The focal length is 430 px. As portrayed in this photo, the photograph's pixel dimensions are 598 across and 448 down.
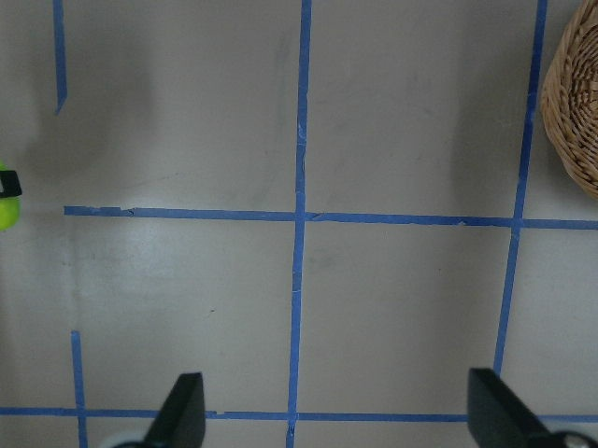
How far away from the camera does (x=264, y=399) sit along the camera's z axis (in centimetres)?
50.7

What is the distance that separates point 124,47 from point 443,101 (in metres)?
0.32

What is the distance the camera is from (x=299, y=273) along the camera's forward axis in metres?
0.48

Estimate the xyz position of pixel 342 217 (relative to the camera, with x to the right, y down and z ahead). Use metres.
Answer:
(0.045, -0.009, 0.466)

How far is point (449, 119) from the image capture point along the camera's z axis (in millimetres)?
448

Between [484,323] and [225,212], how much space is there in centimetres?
31.8

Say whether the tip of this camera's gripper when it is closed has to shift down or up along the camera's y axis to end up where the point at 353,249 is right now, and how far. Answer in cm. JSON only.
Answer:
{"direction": "up", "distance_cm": 3.1}

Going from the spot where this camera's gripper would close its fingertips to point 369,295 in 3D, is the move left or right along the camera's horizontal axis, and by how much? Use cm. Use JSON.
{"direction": "right", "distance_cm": 6.5}

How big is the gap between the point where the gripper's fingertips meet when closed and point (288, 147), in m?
0.32

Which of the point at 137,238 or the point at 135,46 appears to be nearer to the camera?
the point at 135,46

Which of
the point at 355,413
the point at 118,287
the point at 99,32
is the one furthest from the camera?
the point at 355,413

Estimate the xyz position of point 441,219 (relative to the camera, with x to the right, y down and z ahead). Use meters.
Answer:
(0.153, -0.006, 0.469)

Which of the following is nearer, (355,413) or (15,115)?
(15,115)

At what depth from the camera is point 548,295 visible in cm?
49.2

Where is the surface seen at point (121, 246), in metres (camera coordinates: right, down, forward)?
(-0.191, 0.023, 0.466)

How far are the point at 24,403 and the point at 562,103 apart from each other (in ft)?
2.10

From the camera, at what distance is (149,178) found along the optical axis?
1.484 ft

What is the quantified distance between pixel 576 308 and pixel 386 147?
0.29 meters

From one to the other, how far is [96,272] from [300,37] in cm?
32.6

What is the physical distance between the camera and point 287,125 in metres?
0.45

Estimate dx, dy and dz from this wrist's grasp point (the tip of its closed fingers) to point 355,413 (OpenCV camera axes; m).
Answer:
(0.053, 0.165, 0.353)

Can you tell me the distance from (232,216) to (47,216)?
195 mm

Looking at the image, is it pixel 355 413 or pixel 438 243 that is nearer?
pixel 438 243

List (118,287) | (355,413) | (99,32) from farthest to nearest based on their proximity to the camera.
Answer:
(355,413), (118,287), (99,32)

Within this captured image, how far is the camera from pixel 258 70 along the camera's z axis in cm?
43.3

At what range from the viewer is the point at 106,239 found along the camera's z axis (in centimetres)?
46.4

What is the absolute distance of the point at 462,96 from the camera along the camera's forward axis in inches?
17.47
